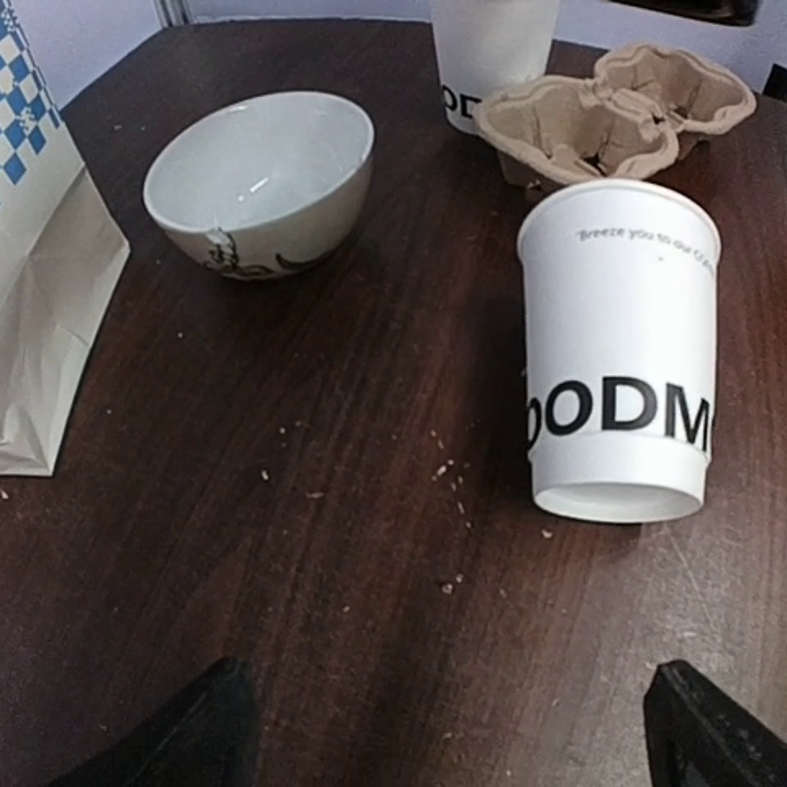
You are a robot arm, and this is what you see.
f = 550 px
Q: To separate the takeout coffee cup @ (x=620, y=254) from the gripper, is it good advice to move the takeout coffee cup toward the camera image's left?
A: no
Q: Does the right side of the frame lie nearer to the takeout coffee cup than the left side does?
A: yes
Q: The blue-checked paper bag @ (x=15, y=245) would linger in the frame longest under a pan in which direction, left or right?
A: left
